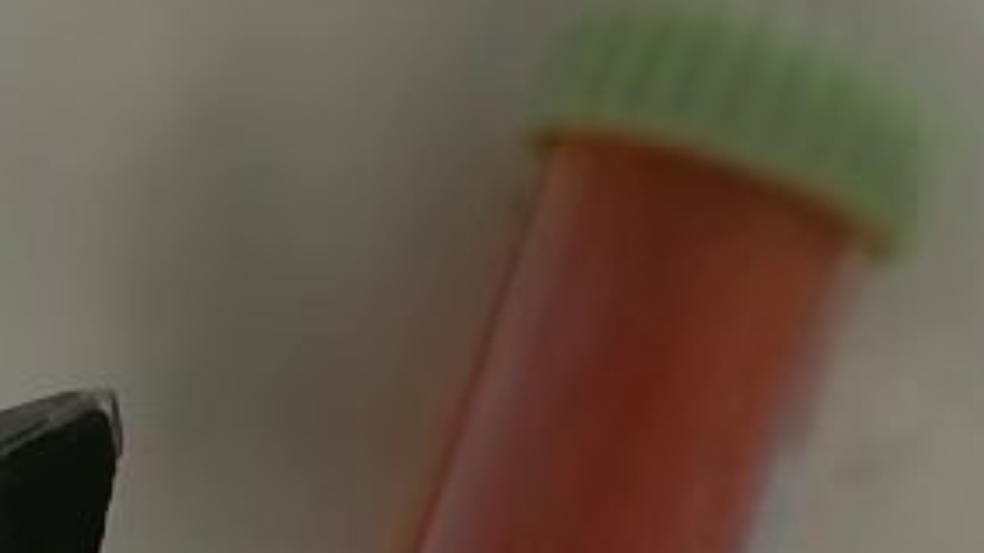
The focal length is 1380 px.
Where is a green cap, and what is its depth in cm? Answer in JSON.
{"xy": [705, 78], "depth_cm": 12.2}
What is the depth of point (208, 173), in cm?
13.4
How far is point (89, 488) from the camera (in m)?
0.092
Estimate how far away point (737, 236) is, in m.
0.119
